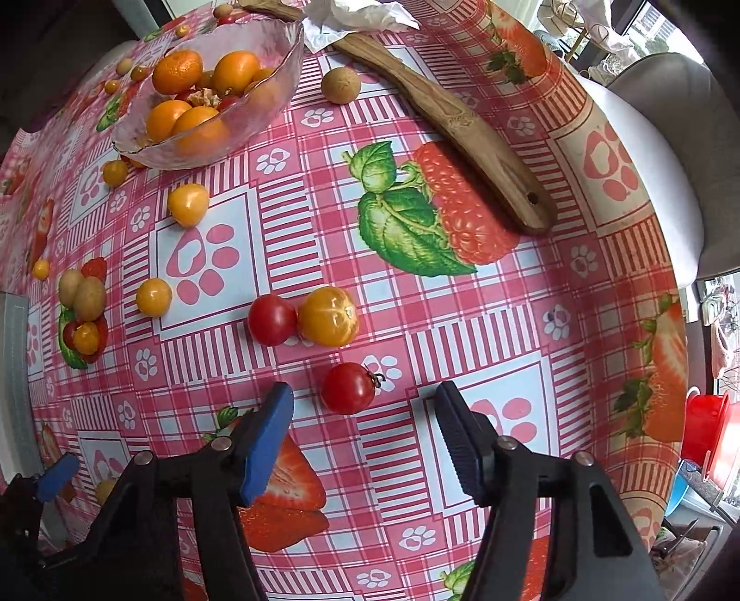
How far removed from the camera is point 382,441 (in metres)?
0.123

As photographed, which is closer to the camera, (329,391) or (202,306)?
(329,391)

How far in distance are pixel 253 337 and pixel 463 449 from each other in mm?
94

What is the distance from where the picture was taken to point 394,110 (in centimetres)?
14.1

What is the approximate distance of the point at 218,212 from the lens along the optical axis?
0.136 m

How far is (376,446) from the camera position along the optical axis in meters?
0.123

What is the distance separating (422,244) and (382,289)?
0.097 ft

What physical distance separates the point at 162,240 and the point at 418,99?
0.175 meters

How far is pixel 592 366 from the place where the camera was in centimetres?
12.0

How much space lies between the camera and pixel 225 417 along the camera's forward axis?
12.4 cm

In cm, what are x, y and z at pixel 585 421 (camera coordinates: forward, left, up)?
(11.8, -12.8, -6.1)

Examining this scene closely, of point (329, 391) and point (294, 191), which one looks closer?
point (329, 391)

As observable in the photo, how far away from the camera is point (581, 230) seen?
12.4 centimetres

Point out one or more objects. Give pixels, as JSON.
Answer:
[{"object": "glass bowl", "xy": [273, 88]}]

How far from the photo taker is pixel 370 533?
0.117 m

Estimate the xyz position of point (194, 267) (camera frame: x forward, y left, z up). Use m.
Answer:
(0.133, 0.091, 0.026)

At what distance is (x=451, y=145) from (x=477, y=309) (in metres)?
0.095

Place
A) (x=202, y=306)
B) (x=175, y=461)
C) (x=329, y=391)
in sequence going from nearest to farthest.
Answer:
(x=175, y=461), (x=329, y=391), (x=202, y=306)
